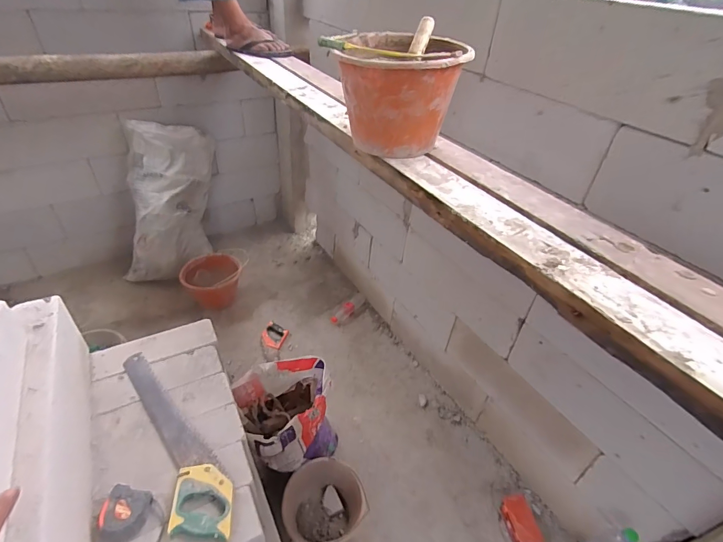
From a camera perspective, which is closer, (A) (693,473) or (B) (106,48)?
(A) (693,473)

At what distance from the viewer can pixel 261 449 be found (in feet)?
3.672

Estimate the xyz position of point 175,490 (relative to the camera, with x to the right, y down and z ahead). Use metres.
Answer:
(-0.366, 0.433, 0.760)

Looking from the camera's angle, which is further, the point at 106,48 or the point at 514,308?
the point at 106,48

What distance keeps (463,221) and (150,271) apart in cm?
190.3

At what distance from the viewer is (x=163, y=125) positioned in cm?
184.9

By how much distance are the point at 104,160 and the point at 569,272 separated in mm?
2142

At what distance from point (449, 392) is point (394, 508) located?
1.693ft

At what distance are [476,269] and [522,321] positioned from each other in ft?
0.747

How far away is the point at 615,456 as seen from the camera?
1056mm

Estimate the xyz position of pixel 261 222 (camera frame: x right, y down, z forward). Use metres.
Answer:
(-0.668, -0.325, 2.585)

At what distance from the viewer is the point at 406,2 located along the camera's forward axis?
120.1 cm

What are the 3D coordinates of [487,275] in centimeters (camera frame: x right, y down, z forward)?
(41.9, 1.7, 128.3)

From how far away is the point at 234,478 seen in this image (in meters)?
0.795

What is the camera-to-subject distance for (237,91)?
2.040 m

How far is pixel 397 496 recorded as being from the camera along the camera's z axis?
1356 millimetres

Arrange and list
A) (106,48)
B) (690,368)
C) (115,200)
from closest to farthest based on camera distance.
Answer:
(690,368) < (106,48) < (115,200)

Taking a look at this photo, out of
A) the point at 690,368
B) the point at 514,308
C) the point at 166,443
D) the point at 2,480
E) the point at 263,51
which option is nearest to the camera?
the point at 690,368

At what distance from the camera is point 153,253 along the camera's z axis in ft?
6.585

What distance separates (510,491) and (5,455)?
1.438m

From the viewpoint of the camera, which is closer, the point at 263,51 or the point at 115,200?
the point at 263,51

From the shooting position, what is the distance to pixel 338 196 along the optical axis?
205.2 centimetres

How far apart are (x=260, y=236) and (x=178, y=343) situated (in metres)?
1.561
